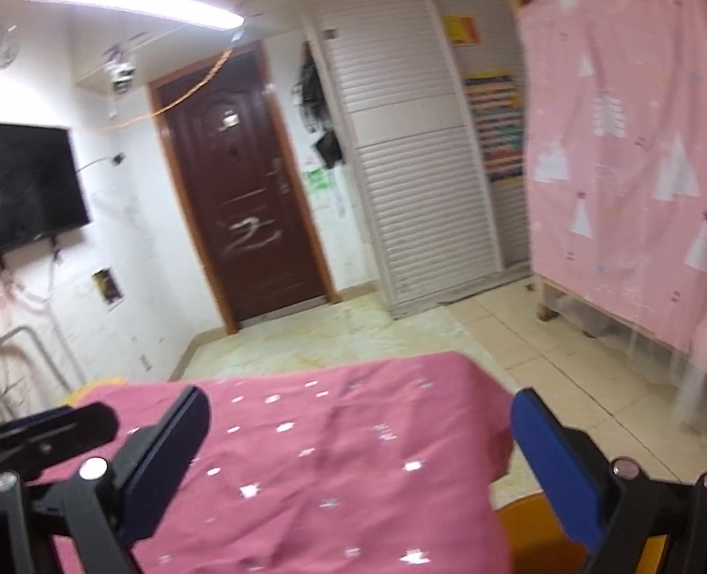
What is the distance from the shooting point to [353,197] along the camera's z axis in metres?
2.124

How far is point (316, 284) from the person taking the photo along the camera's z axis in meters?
2.710

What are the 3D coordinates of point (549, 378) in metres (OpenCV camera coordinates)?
(0.768, 0.357, 1.263)

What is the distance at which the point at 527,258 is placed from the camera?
219.5 centimetres

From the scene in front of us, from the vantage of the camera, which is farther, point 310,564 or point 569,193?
point 569,193

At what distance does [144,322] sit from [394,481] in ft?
7.201

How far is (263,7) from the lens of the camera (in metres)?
1.540

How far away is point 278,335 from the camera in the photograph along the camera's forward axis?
2.439 meters

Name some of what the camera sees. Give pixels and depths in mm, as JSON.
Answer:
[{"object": "yellow trash bin", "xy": [538, 537], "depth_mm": 273}]

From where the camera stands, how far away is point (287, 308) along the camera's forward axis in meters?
2.738

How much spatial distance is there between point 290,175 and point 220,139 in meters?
0.597

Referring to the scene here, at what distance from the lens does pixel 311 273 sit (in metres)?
2.682

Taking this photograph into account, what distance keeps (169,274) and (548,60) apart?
270.0 cm

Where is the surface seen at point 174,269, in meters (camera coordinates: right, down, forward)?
(-1.331, -0.134, 2.498)

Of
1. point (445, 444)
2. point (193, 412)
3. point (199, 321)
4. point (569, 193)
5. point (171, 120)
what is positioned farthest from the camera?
point (199, 321)

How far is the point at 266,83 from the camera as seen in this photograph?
2210 millimetres

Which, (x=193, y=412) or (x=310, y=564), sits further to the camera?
(x=310, y=564)

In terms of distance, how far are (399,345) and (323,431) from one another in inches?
64.22
